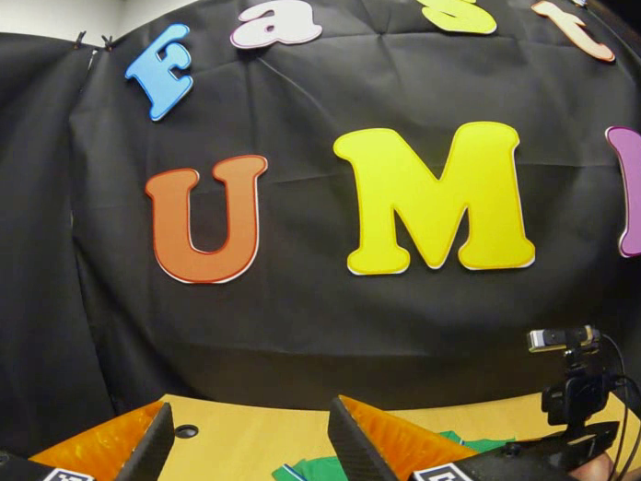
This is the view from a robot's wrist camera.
### At what distance from the camera does pixel 466,257 appear?
A: 46.8 centimetres B: 32.3 centimetres
A

### depth of pixel 308,258
A: 34.6 centimetres B: 51.1 centimetres
B

### How long would a straight line from pixel 470,291 to pixel 256,217 be?
A: 41.3 centimetres B: 24.5 centimetres C: 69.7 centimetres D: 117.6 centimetres
A

### the depth at pixel 256,217?
A: 52.1 centimetres B: 80.2 centimetres
A

### Pixel 470,291 — depth?
A: 68.3 centimetres B: 46.9 centimetres C: 32.2 centimetres
B

### Distance from camera to pixel 310,289: does it exceed 130 centimetres?
A: Yes B: No
B

### From where this photo was taken, how far away is pixel 321,124?
A: 102.0 centimetres B: 11.8 centimetres C: 24.2 centimetres D: 49.6 centimetres
D

